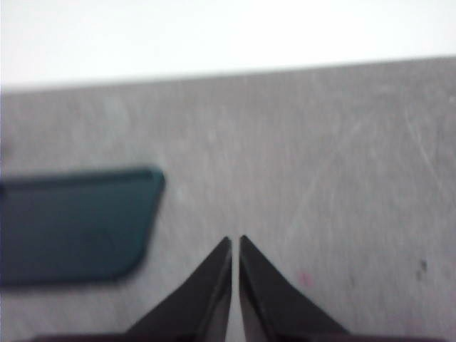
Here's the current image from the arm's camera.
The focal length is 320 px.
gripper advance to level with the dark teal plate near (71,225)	184 millimetres
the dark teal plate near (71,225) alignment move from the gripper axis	left 166 millimetres / down 101 millimetres
